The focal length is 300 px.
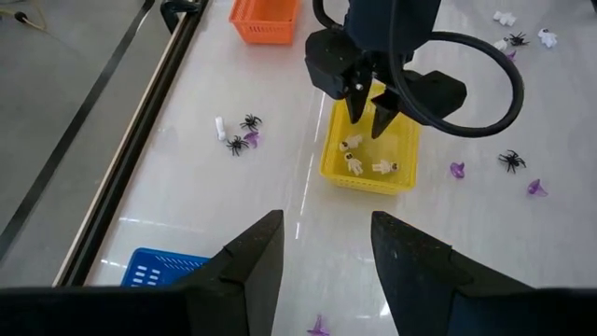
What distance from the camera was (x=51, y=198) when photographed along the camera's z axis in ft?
4.68

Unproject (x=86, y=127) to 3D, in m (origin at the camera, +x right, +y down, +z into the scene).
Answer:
(-1.162, -0.236, 1.617)

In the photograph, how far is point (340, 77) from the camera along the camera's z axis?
0.868 ft

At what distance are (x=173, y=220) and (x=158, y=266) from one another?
0.07 metres

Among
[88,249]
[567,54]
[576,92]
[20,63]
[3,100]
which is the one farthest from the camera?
[20,63]

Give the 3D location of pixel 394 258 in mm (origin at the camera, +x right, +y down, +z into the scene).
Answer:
(26, 25, 85)

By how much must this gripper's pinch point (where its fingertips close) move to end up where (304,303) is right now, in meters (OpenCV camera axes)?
(-0.006, 0.137, 0.246)

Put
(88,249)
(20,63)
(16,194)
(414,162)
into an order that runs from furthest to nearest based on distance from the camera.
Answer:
(20,63), (16,194), (88,249), (414,162)

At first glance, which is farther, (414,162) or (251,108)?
(251,108)

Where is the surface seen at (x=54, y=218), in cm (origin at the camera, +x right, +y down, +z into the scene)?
(-113.5, 22.0, 137.4)

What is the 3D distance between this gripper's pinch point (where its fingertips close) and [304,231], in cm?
29.0

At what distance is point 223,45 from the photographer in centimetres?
55.8

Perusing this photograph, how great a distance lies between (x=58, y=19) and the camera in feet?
6.81

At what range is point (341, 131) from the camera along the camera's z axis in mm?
448

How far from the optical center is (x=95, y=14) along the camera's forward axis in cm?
207.4

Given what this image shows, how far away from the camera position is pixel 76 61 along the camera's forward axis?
187.2 cm

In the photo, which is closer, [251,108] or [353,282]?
[353,282]

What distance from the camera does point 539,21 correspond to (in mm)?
520

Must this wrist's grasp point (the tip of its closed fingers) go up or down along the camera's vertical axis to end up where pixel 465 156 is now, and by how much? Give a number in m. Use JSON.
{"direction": "up", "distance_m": 0.040}

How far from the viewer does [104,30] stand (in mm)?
1990

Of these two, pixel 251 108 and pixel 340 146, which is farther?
pixel 251 108

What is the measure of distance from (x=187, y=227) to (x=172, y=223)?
24 mm

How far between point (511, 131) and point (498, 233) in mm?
160

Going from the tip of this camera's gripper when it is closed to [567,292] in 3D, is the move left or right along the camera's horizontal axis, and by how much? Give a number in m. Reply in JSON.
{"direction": "right", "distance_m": 0.022}

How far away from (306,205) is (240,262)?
343mm

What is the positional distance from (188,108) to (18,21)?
256.8 cm

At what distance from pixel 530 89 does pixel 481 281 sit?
0.54m
